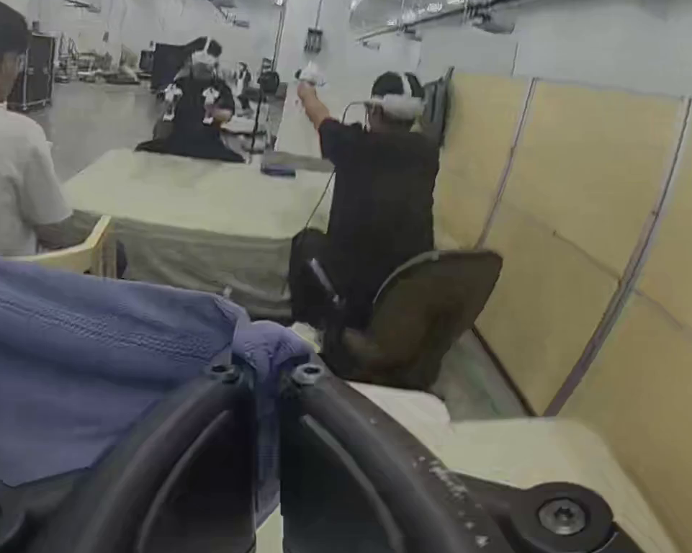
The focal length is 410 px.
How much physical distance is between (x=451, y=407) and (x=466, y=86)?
1943 mm

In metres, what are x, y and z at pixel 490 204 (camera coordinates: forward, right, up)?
(2.164, 0.800, 0.363)

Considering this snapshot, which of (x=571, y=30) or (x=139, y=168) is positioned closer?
(x=139, y=168)

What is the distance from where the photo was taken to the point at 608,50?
18.520 feet

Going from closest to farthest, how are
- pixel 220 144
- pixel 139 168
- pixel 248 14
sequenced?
pixel 139 168, pixel 220 144, pixel 248 14

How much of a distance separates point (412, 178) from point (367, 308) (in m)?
0.425

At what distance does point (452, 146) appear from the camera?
2.603 m

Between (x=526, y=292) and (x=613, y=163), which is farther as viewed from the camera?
(x=526, y=292)

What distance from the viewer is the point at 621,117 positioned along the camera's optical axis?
128.4 centimetres

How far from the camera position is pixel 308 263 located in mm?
1434

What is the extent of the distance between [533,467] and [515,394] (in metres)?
1.019

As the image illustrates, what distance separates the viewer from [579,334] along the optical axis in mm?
1452

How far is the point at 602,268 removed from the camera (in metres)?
1.378

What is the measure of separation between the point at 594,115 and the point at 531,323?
0.916 metres

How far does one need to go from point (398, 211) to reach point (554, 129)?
1.027 meters

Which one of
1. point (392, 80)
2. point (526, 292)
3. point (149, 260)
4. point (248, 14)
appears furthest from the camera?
point (248, 14)

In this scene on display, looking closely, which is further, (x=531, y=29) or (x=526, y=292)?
(x=531, y=29)

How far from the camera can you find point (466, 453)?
865mm

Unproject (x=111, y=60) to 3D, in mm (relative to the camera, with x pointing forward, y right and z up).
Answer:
(5918, -4322, 3842)

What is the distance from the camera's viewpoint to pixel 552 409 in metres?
1.508

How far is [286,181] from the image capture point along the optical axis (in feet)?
7.927

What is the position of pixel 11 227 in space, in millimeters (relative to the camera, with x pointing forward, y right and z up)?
(690, -726, 64)

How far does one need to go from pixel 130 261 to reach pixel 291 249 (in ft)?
2.245
